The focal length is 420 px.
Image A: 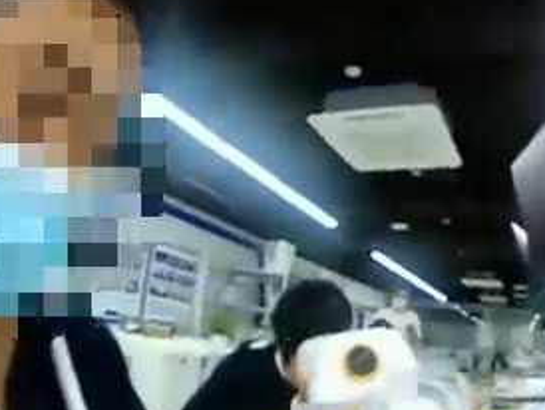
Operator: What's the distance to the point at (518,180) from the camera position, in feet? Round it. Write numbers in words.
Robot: three feet
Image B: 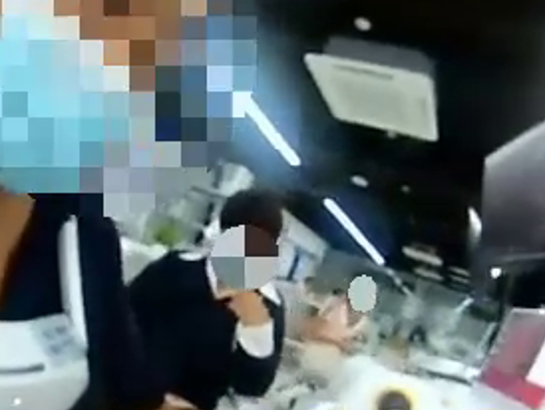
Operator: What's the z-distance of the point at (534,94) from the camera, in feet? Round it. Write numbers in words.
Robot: seven feet
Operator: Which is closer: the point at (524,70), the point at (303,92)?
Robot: the point at (524,70)
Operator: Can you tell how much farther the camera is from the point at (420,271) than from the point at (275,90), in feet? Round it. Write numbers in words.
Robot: five feet
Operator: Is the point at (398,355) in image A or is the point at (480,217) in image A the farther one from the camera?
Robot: the point at (480,217) in image A
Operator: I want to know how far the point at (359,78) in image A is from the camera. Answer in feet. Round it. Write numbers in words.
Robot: nine feet
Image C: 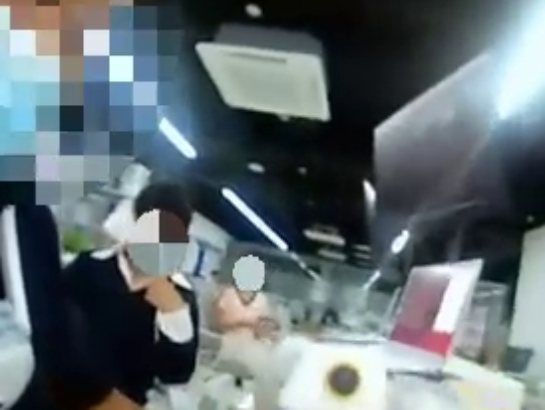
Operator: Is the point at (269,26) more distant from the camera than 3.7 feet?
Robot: yes
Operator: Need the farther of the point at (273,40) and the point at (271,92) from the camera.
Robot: the point at (271,92)
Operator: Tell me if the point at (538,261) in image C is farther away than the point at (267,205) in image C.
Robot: no
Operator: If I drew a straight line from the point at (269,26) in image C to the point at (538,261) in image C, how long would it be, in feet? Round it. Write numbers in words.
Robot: twelve feet
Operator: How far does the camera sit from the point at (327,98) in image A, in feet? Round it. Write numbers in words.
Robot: ten feet
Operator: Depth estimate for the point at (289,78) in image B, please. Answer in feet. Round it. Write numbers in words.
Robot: twelve feet
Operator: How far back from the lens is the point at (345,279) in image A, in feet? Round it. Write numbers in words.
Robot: twenty feet
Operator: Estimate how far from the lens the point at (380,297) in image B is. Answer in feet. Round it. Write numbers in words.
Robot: nineteen feet
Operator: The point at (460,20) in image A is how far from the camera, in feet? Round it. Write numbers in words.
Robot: six feet
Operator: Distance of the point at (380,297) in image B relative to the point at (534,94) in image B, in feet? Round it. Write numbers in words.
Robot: thirteen feet
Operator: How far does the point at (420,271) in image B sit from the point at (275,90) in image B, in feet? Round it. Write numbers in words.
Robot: eleven feet
